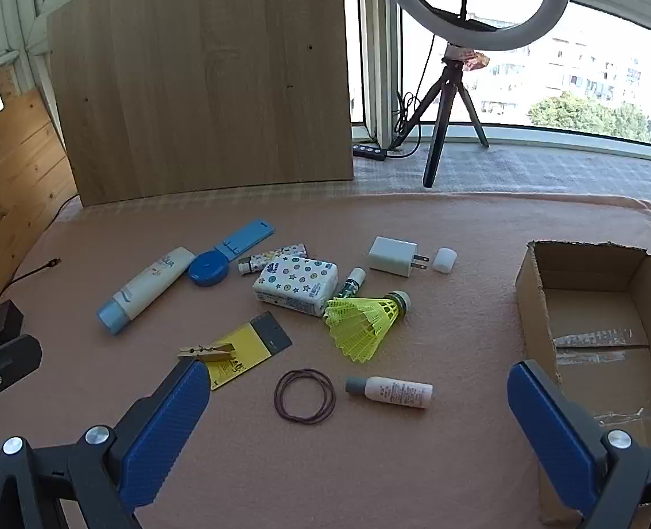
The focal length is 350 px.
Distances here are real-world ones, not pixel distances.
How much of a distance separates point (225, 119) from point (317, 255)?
0.27 m

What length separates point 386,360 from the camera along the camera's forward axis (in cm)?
31.2

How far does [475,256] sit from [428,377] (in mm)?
169

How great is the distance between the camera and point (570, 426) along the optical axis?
62mm

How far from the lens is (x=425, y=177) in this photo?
19.77 inches

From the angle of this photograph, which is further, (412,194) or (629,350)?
(412,194)

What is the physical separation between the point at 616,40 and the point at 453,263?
2.115 ft

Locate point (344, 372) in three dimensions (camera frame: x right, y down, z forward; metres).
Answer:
(0.016, 0.097, 0.310)

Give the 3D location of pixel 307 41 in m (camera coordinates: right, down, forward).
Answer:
(-0.031, -0.308, 0.421)

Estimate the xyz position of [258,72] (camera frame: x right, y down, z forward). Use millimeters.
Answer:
(-102, -275, 452)

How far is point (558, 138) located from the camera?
57.6 centimetres

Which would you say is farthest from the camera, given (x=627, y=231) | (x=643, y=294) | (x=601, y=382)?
(x=627, y=231)

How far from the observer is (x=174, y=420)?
0.271 ft

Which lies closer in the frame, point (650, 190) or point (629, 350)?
point (629, 350)

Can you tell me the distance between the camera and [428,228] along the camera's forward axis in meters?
0.43

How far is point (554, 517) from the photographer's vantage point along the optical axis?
0.17 m

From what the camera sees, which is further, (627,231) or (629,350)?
(627,231)

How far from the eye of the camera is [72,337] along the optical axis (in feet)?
1.20

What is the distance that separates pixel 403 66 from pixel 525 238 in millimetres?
365

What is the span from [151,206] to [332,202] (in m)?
0.32

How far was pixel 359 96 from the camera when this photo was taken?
600 millimetres

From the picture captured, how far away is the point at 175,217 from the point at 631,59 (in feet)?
3.15

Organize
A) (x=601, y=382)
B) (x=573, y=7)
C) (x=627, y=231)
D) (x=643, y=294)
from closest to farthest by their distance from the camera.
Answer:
1. (x=601, y=382)
2. (x=643, y=294)
3. (x=627, y=231)
4. (x=573, y=7)
